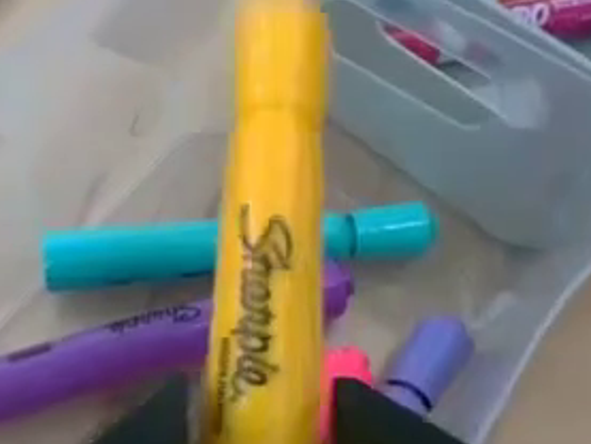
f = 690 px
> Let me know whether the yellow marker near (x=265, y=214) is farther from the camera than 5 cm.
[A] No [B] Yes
[B]
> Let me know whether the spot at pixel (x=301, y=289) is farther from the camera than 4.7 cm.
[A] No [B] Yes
[B]
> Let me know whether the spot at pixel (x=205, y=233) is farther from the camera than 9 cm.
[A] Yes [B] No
[A]
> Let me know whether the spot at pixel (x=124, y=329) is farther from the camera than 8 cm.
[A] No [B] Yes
[B]
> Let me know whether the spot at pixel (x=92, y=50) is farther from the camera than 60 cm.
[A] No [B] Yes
[A]
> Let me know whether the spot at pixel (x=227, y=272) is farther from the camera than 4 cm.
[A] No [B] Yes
[B]
